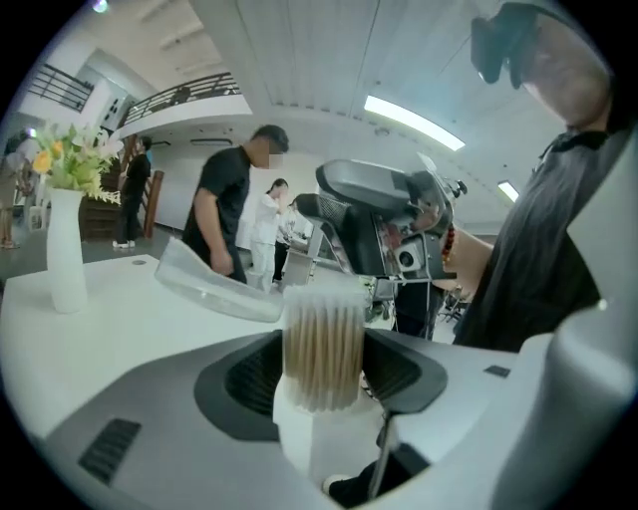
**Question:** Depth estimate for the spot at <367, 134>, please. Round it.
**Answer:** 1.8 metres

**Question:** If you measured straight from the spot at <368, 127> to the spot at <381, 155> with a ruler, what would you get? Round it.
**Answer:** 0.8 metres

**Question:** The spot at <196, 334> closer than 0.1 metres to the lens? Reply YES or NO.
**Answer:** NO

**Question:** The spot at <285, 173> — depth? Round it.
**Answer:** 3.0 metres

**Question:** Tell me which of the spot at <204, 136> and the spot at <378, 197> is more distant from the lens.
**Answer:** The spot at <204, 136>

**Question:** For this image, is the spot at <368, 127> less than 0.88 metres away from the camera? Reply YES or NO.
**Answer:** NO

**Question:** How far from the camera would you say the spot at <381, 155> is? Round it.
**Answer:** 2.4 metres

